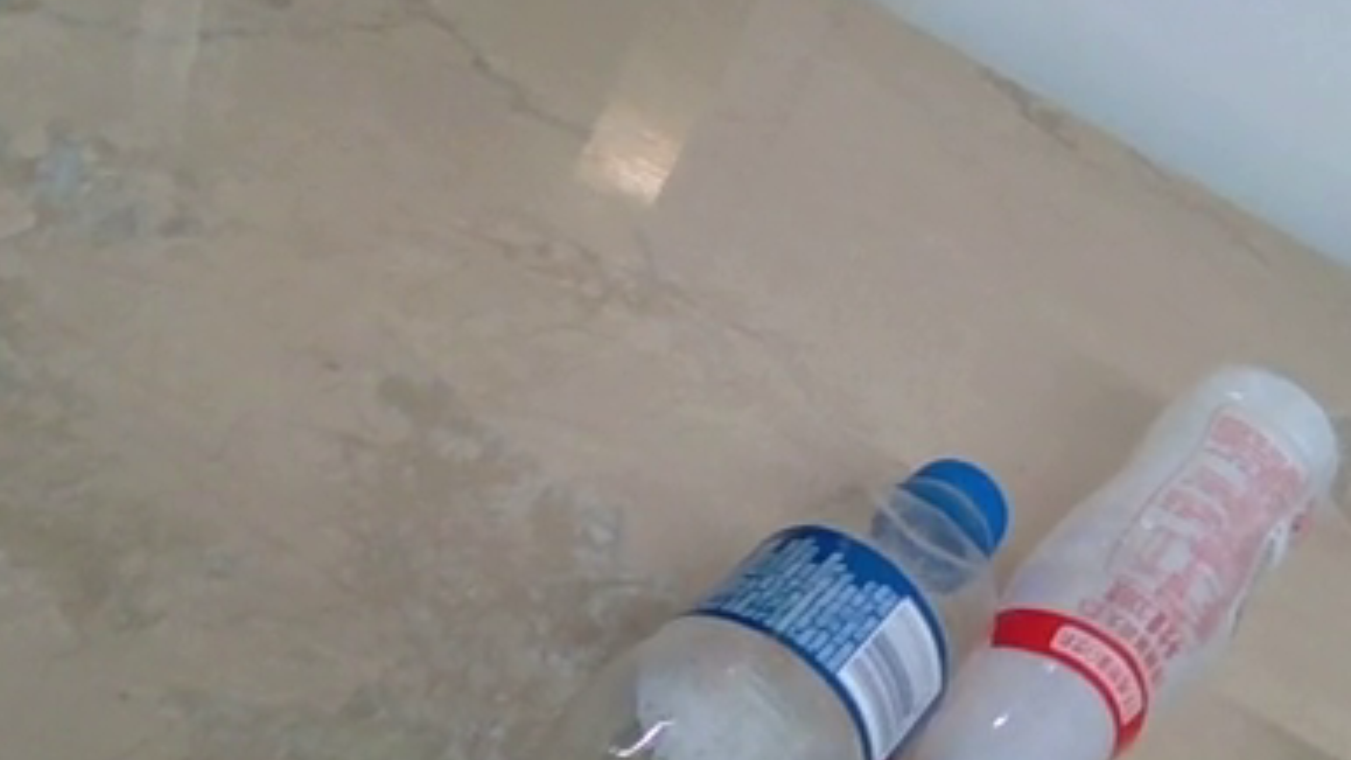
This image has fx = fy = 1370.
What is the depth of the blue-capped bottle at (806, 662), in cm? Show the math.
Actual size ≈ 5.0 cm
Opposite edges: (729, 580), (895, 755)
Size in pixels = sqrt((895 - 729)^2 + (755 - 580)^2) = 241 px
Depth = focal length * actual size / size in pixels = 1370 * 5.0 / 241 = 28.4 cm
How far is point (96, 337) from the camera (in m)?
0.327
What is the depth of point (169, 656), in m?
0.285
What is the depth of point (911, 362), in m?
0.447
